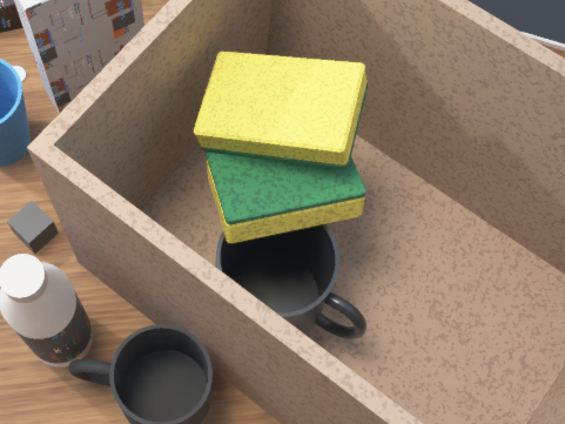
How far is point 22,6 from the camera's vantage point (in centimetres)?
60.4

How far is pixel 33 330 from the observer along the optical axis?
566mm

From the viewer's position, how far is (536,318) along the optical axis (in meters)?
0.720

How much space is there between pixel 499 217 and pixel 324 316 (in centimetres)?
17.7

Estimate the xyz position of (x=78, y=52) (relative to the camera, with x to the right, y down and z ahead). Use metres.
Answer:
(-0.169, -0.132, 0.683)

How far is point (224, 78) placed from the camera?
0.607 m

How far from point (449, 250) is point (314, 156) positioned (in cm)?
20.8

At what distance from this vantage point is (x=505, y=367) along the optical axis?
70.2 cm

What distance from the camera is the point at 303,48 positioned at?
71.6 centimetres

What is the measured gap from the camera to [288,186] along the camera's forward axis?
600mm

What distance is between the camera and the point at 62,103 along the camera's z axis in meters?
0.735

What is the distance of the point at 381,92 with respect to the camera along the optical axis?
69.4 cm

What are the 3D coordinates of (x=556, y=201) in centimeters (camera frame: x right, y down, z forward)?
(20.6, -0.8, 66.3)

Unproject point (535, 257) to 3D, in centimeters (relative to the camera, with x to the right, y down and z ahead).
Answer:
(21.3, 3.9, 74.0)
